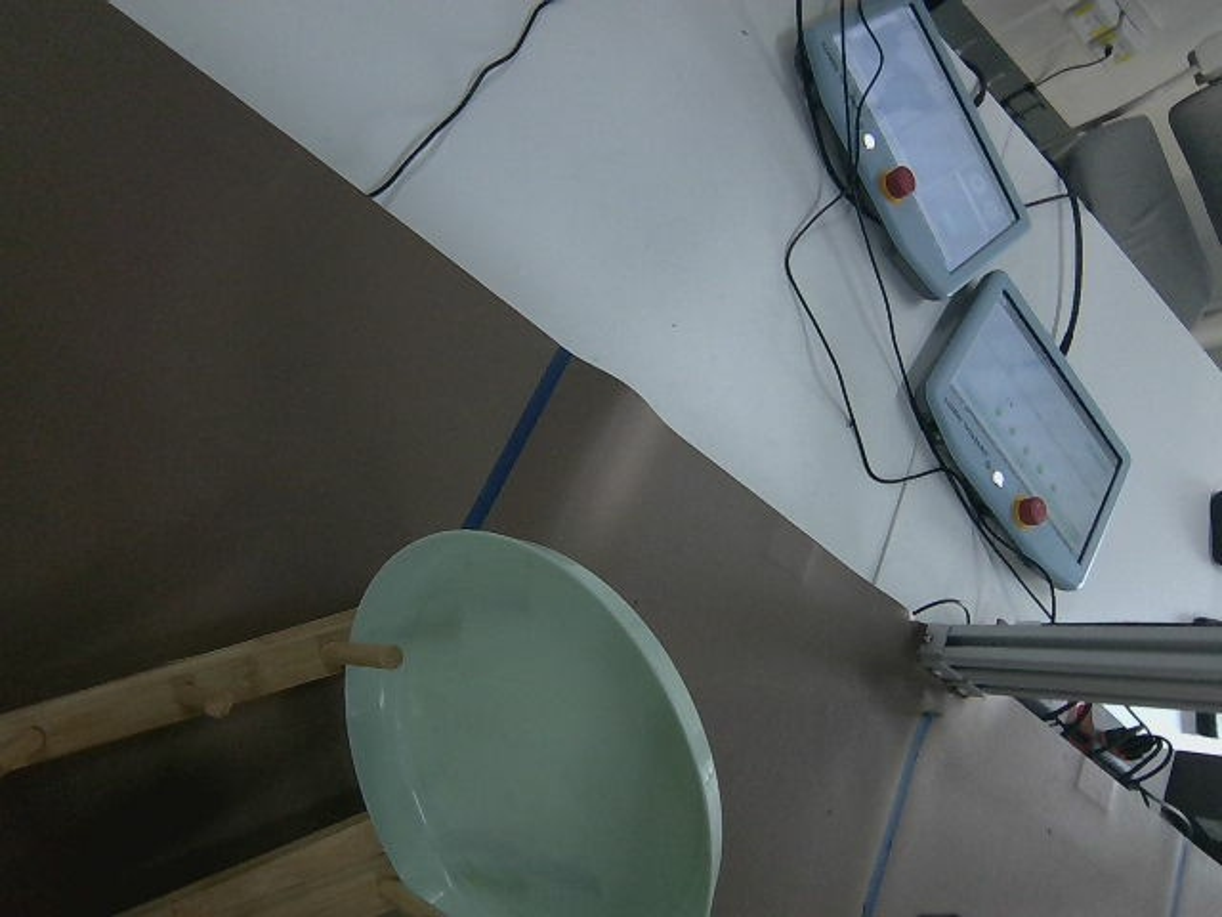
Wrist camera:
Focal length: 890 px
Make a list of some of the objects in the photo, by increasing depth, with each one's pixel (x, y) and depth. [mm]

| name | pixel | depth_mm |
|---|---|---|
| light green plate | [533, 749] | 350 |
| gray chair | [1119, 169] | 1872 |

